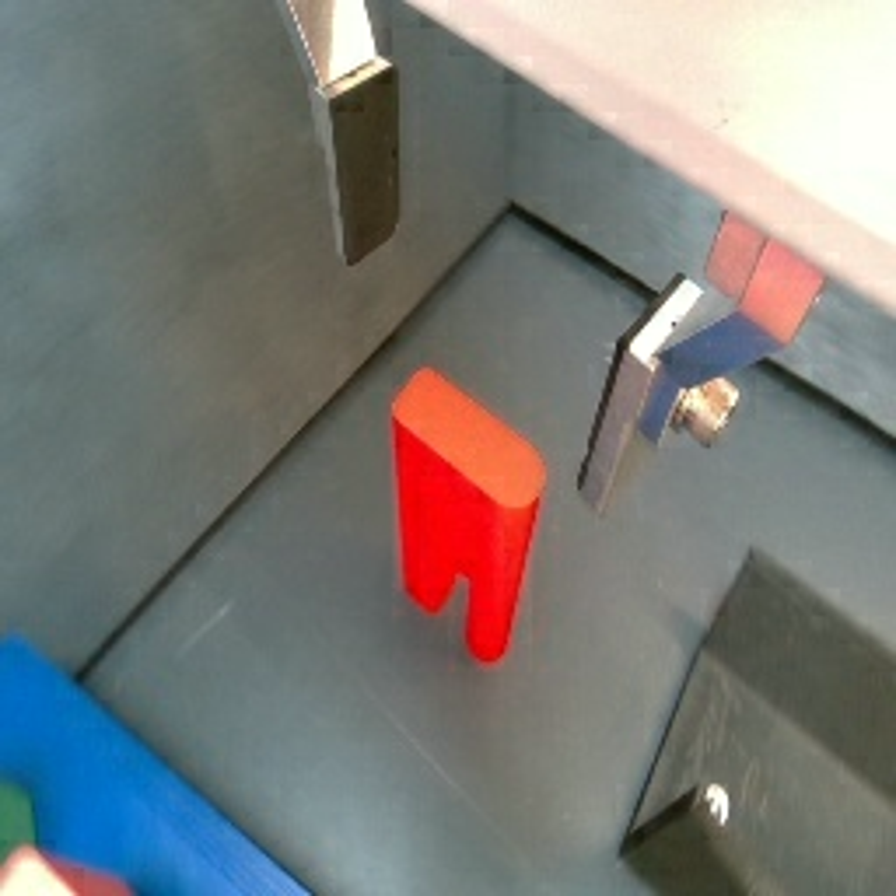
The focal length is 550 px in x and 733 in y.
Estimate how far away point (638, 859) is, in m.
0.20
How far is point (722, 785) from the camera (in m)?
0.22
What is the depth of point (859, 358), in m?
0.30
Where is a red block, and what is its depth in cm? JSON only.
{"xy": [470, 488], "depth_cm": 17.1}
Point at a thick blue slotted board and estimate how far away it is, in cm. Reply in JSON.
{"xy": [99, 799], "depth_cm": 17.3}
